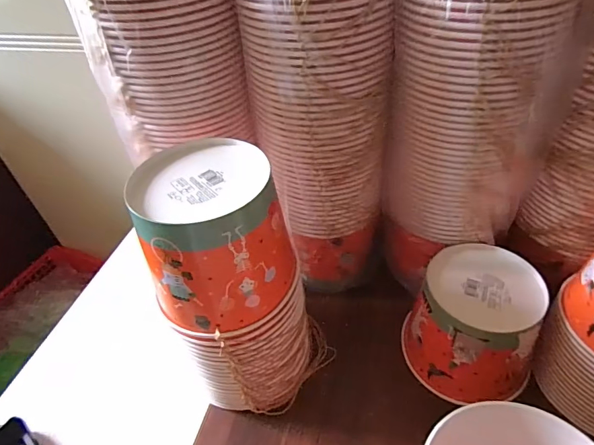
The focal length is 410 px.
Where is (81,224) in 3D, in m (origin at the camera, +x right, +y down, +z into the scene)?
(-0.664, 0.005, 1.274)

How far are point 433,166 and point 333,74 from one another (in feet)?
0.505

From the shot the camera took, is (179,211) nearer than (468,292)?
Yes

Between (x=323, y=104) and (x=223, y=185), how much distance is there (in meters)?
0.137

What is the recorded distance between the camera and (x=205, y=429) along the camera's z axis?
0.507 meters

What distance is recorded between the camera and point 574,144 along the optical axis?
42.3cm

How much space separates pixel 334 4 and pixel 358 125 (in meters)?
0.127

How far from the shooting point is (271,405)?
0.509 m

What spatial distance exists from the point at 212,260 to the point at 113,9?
0.268 metres

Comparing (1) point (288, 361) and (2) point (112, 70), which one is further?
(1) point (288, 361)

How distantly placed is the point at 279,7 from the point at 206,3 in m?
0.090

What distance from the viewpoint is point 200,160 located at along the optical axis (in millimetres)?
412

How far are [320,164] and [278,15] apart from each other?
0.540ft

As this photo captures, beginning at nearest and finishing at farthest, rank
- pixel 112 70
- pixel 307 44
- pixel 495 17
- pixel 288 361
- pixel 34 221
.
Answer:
1. pixel 495 17
2. pixel 307 44
3. pixel 112 70
4. pixel 288 361
5. pixel 34 221

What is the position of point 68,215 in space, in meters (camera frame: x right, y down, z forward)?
(-0.683, -0.021, 1.234)

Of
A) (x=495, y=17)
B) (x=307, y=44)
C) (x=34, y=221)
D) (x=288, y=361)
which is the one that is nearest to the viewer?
(x=495, y=17)

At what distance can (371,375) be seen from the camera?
53.7 cm

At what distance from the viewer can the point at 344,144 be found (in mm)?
466

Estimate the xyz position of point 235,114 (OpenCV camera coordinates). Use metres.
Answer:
(-0.076, -0.132, 0.501)

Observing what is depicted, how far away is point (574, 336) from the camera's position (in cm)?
43.7

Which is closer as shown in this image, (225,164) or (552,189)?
(225,164)

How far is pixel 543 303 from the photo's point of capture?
44.7cm

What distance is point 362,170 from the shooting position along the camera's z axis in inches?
19.42
